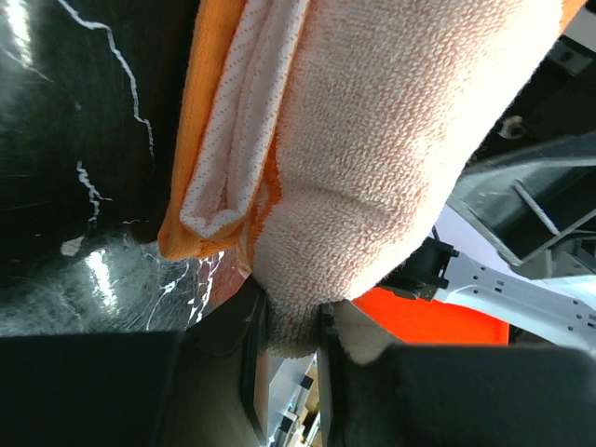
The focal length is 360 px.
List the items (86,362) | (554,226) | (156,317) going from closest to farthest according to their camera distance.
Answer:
(86,362) < (156,317) < (554,226)

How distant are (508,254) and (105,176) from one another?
0.184 m

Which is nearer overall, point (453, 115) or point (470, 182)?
point (453, 115)

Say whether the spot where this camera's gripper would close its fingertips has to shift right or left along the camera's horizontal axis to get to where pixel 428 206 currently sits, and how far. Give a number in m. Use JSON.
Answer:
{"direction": "right", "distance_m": 0.038}

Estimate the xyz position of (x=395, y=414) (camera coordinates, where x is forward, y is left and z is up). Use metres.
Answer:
(0.041, -0.011, -0.021)

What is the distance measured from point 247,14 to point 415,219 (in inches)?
2.76

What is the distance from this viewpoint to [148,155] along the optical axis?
4.28 inches

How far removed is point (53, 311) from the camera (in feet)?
0.324

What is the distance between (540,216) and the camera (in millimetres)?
174

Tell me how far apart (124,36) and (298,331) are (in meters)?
0.091

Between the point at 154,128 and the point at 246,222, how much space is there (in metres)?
0.039

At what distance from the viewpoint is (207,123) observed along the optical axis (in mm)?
103

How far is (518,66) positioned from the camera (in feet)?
0.296

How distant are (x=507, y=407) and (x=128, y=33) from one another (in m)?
0.102

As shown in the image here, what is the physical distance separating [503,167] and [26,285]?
170 mm

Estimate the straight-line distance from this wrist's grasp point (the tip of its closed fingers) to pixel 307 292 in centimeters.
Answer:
4.5

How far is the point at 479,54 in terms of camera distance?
0.085 meters

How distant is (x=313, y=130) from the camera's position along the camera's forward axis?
9.6cm

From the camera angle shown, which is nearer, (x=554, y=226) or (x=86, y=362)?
(x=86, y=362)

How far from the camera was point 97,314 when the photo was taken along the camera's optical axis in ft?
0.380

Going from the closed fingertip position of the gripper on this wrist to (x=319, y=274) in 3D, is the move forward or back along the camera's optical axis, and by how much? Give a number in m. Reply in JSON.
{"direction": "back", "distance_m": 0.047}

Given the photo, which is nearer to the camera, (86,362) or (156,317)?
(86,362)

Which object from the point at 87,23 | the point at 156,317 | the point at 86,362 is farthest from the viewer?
the point at 156,317

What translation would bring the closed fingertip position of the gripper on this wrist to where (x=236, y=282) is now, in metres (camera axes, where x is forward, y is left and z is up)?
(0.070, 0.036, -0.014)

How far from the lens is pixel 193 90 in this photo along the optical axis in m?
0.098

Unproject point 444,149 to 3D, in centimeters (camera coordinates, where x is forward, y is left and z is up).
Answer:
(9.5, -3.8, 2.0)

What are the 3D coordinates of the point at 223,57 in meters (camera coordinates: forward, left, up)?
(0.097, 0.020, 0.046)
